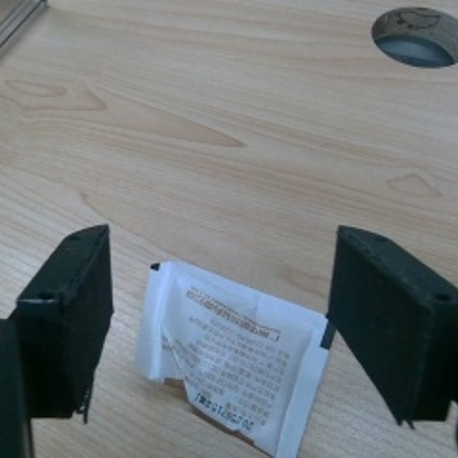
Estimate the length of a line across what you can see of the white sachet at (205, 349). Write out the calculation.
Real size ≈ 6.0 cm
Edge pixels: (142, 326), (315, 391)
Size in the image = sqrt((315 - 142)^2 + (391 - 326)^2) = 185 px
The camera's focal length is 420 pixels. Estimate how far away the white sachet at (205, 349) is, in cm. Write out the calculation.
Depth = focal length * real size / size in the image = 420 * 6.0 / 185 = 13.6 cm
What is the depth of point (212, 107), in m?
0.200
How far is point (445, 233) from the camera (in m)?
0.160
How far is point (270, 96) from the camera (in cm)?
20.1
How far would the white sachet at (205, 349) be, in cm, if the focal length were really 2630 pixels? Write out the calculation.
Depth = focal length * real size / size in the image = 2630 * 6.0 / 185 = 85.3 cm
